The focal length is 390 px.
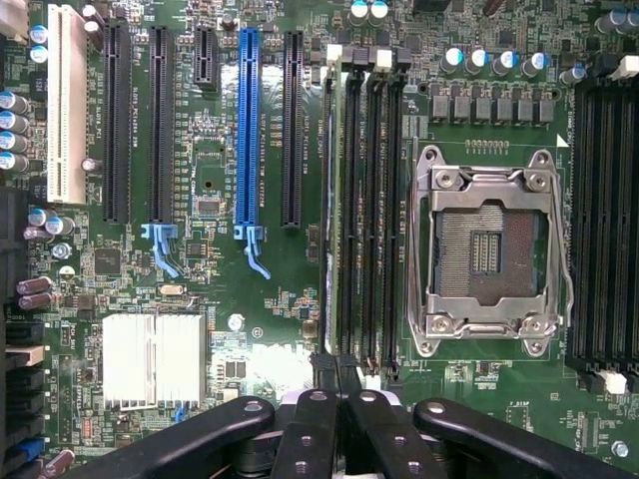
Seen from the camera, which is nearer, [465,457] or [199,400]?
[465,457]

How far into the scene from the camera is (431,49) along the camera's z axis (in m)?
0.192

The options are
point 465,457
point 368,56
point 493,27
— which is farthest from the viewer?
point 493,27

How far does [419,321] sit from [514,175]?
0.279 feet

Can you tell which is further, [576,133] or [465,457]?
[576,133]

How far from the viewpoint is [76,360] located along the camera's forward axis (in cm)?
18.8

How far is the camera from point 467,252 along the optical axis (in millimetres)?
192

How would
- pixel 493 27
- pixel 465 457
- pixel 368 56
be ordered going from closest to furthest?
pixel 465 457 < pixel 368 56 < pixel 493 27

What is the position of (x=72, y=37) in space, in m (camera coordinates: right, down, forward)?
(-0.109, -0.092, 0.173)

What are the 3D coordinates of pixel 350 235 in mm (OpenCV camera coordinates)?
(16, -4, 190)

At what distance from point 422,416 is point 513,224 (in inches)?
5.08

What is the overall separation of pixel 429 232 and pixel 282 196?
7.3 centimetres

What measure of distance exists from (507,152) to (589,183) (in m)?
0.044

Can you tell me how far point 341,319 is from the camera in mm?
189

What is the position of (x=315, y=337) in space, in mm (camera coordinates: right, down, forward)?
(-2, 46, 193)

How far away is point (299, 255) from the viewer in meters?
0.191

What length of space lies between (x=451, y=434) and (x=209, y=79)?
0.562ft

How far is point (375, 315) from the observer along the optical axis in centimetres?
19.1

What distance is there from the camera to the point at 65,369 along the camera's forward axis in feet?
0.615

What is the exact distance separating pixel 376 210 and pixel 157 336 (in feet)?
0.390

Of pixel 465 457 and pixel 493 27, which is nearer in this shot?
pixel 465 457

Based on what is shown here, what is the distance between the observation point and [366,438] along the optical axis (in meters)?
0.088

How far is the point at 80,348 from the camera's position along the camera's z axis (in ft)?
0.616
